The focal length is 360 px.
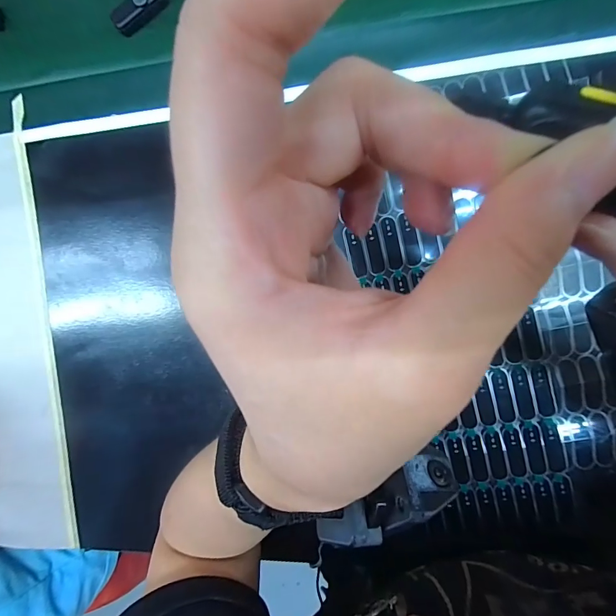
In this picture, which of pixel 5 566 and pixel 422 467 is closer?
pixel 422 467

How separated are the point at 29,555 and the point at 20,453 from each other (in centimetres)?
23.1

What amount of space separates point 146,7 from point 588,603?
1.559 feet

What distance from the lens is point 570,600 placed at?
19.3cm

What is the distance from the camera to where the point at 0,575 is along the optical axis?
0.43 m

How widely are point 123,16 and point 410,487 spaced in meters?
0.38

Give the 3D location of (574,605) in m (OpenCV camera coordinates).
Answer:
(0.136, 0.151, 0.188)

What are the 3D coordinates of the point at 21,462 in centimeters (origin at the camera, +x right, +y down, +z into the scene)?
(-26.1, 14.0, 33.6)

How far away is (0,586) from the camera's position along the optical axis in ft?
1.39

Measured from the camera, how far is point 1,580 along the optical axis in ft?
1.41

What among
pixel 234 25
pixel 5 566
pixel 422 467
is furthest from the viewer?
pixel 5 566

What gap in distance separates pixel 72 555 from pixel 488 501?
0.54m

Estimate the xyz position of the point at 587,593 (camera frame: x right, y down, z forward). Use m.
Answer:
(0.149, 0.151, 0.197)

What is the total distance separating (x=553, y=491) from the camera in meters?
0.26

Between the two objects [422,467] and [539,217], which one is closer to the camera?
[539,217]

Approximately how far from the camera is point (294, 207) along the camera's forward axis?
6.5 centimetres

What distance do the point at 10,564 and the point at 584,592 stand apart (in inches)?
22.90

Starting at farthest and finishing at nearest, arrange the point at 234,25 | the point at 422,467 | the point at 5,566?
1. the point at 5,566
2. the point at 422,467
3. the point at 234,25

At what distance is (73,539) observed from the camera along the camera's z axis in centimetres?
33.4

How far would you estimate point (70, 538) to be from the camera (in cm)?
33.2

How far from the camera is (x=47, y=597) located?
1.507 ft

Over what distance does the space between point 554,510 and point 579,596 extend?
0.08m
